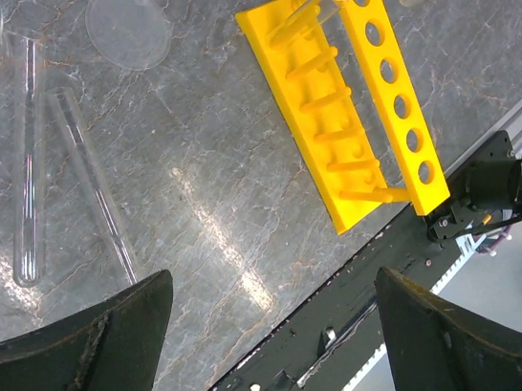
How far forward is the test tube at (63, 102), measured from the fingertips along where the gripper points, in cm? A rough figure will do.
Moving straight along its axis, the tool tip reaches the level of the test tube at (63, 102) after 17 cm.
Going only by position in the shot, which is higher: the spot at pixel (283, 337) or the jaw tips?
In the shot, the jaw tips appear higher than the spot at pixel (283, 337).
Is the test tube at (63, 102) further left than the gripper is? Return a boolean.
True
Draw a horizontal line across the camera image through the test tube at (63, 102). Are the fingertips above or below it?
In the camera image, the fingertips are below the test tube at (63, 102).
